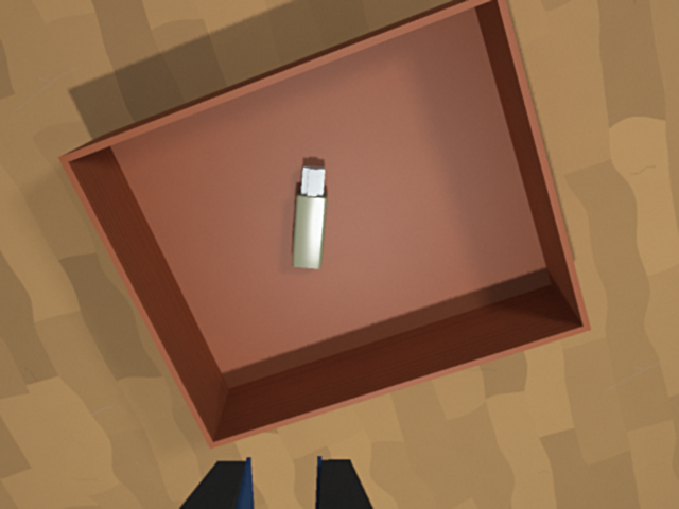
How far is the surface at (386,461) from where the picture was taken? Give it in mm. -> Depth: 437 millimeters.
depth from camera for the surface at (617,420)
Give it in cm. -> Approximately 42.5 centimeters.
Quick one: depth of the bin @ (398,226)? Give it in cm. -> Close to 37.6 centimeters.
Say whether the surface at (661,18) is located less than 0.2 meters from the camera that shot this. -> No.
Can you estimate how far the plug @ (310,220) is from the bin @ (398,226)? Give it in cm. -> Close to 5.2 centimeters.
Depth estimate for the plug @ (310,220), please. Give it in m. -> It's about 0.361 meters away.
